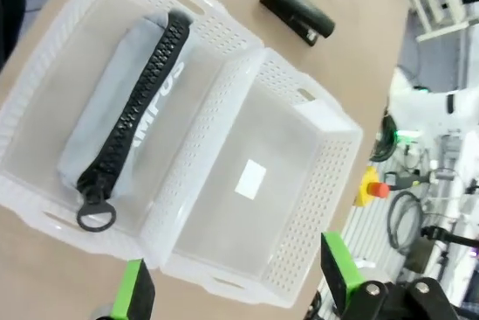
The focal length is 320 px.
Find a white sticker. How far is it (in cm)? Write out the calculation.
Position in the image: (251, 179)
Edges: (244, 195), (258, 164)
Apparent size = sqrt((258 - 244)^2 + (195 - 164)^2) = 34 px
Real size ≈ 4.9 cm
Distance = focal length * real size / apparent size = 320 * 4.9 / 34 = 46.1 cm
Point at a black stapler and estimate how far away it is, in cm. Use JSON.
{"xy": [309, 22], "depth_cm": 43.6}
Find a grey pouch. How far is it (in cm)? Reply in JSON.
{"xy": [148, 39], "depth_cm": 33.7}
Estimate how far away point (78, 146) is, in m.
0.33
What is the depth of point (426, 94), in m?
0.72
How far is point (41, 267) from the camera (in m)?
0.32
